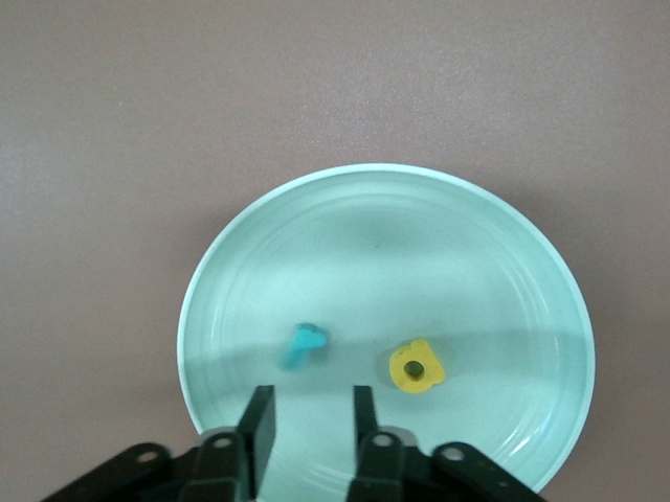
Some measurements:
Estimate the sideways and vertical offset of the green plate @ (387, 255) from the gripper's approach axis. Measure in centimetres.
Right: 3.5 cm / up: 5.9 cm.
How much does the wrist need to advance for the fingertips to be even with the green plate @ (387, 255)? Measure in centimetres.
Around 4.3 cm.
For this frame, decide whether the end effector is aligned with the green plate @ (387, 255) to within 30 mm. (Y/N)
N.
